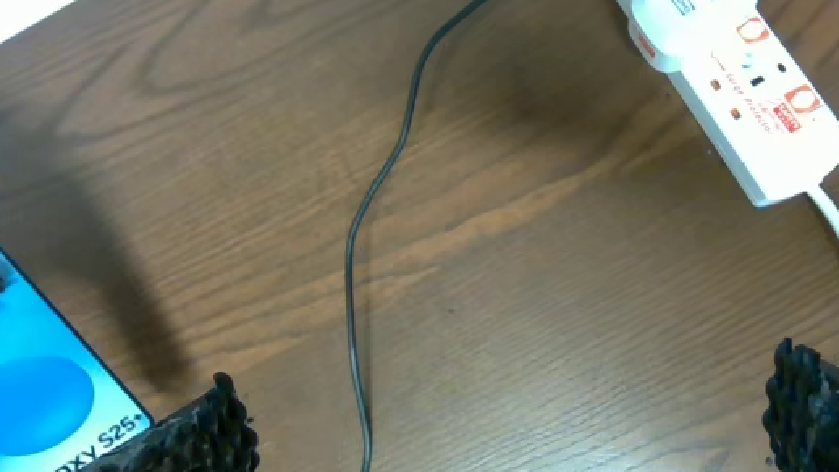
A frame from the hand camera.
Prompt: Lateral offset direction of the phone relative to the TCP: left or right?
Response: left

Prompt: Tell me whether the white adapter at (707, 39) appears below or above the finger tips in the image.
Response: above

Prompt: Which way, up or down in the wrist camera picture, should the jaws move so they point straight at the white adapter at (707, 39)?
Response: up

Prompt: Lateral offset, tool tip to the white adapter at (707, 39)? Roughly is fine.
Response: 5 inches right

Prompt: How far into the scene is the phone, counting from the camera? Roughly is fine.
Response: about 11 inches

